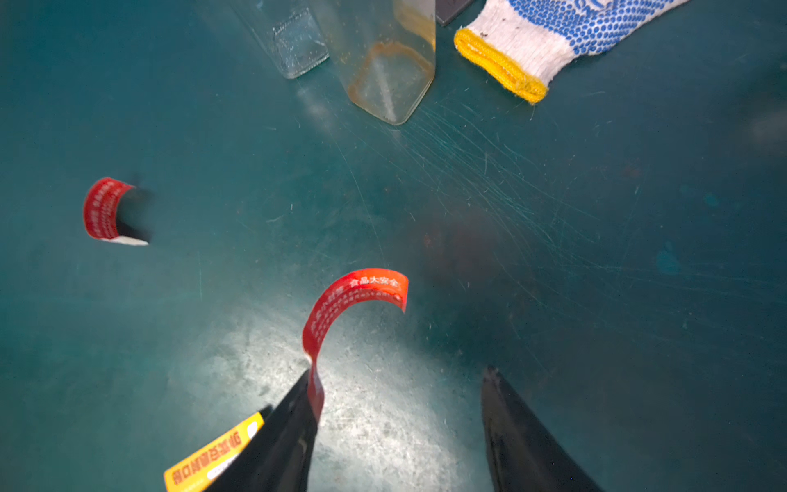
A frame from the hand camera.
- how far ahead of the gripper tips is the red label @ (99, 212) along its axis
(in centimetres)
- Close to 13.3 cm.
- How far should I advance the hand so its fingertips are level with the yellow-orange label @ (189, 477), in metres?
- 0.028 m.
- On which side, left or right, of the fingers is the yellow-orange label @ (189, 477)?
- Left, as far as I can tell.
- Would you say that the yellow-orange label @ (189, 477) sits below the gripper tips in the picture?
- Yes.
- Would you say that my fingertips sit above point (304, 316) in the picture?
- No.
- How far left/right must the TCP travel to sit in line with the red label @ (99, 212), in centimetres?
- That's 23.2 cm to the left.
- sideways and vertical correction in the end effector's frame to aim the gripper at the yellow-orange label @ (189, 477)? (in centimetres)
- The gripper should go 13.1 cm to the left and 12.3 cm down.
